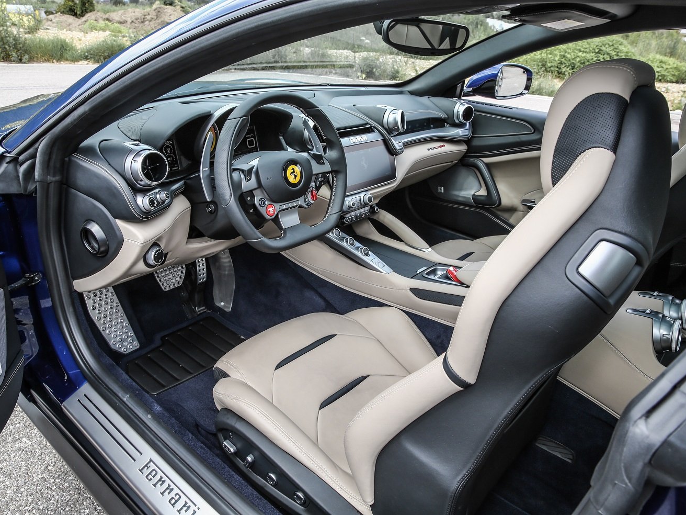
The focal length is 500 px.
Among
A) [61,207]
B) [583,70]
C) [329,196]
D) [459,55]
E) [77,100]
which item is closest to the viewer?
[583,70]

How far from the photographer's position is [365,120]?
238 centimetres

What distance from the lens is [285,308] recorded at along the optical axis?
234cm

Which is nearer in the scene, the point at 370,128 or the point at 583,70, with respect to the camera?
the point at 583,70

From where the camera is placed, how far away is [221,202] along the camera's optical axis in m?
1.45

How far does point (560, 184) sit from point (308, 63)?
64.8 inches

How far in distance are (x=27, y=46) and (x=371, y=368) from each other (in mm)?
11779

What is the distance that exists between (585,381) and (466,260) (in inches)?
37.1

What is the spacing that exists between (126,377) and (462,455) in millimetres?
1195

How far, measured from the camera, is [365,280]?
6.92ft

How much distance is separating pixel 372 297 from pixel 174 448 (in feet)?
3.38

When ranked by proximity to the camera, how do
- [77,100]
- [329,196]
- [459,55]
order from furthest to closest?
[459,55]
[329,196]
[77,100]

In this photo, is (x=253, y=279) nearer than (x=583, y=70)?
No

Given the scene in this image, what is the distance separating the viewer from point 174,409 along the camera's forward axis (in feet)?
6.07

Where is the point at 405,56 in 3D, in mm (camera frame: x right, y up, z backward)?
(300, 968, -2390)

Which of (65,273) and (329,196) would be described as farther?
(329,196)

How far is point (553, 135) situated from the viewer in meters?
0.89

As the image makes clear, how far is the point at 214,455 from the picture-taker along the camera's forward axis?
1513mm

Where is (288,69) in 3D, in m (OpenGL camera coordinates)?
(-0.26, 0.89, -2.35)

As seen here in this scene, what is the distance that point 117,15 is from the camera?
11815 mm

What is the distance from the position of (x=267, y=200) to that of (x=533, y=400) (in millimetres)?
945

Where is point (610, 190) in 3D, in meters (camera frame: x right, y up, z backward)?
(0.42, 0.11, -0.80)

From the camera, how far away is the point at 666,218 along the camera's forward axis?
135cm
